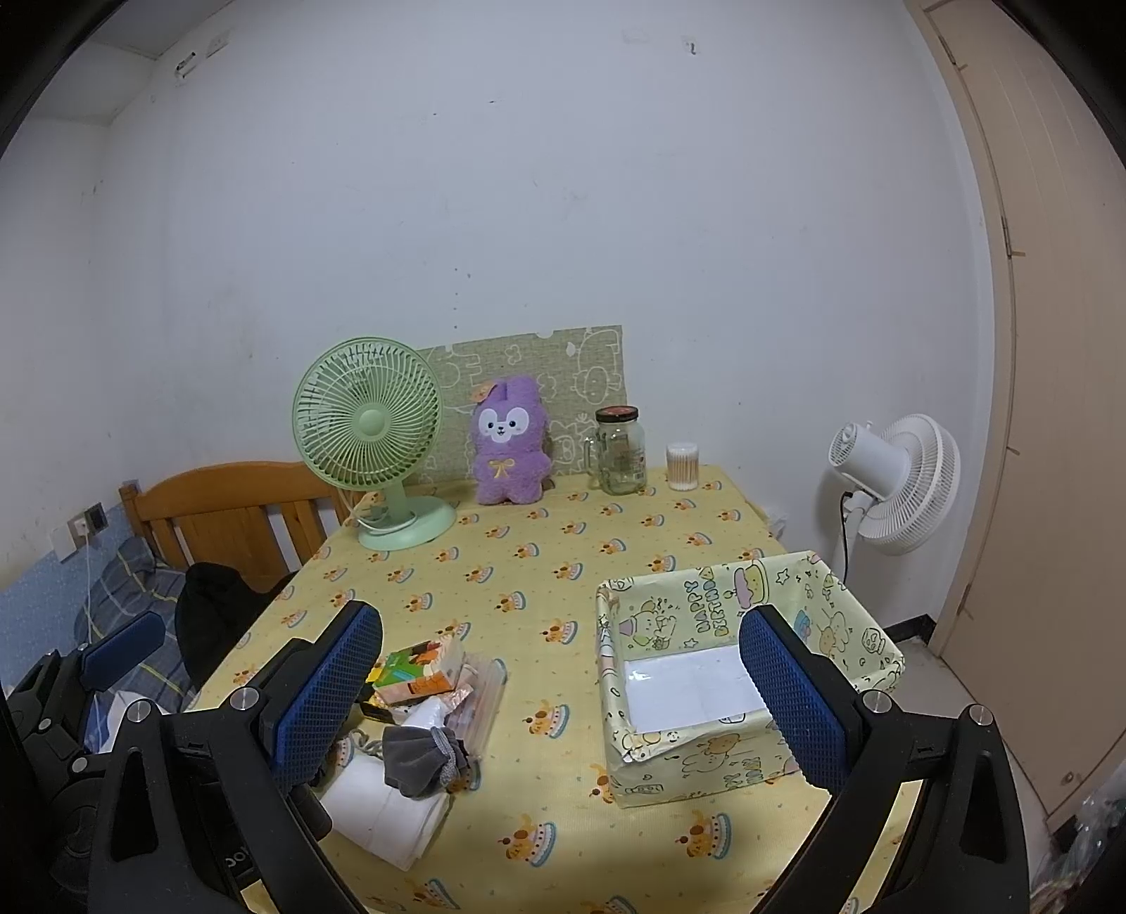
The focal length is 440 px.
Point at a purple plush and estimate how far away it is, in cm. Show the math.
Pixel: (510, 420)
Edges: (505, 379), (515, 503)
Apparent size = √((515 - 505)² + (503 - 379)²) = 124 px
Physical size ≈ 22.6 cm
Distance = focal length × physical size / apparent size = 440 × 22.6 / 124 = 80.2 cm
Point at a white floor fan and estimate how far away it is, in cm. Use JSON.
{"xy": [905, 471], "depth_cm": 62.7}
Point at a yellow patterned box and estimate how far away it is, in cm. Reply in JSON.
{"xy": [654, 693], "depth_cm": 32.2}
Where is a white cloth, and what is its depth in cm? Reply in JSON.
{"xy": [393, 826], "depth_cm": 20.9}
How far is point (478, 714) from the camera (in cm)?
32.2
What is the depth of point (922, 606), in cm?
100.2
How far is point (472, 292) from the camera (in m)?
0.73
